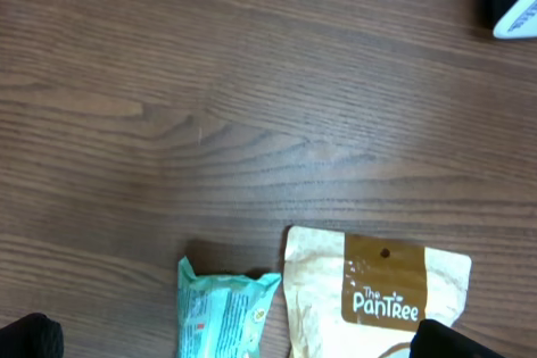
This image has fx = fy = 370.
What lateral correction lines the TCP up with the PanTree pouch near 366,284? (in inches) right 3.9 inches
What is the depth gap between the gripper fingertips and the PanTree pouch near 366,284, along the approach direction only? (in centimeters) 15.1 centimeters
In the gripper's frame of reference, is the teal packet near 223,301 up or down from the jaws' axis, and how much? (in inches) down 4.2 inches
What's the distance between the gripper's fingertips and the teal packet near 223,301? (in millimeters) 176 millimeters
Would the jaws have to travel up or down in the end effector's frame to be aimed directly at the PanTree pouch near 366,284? down
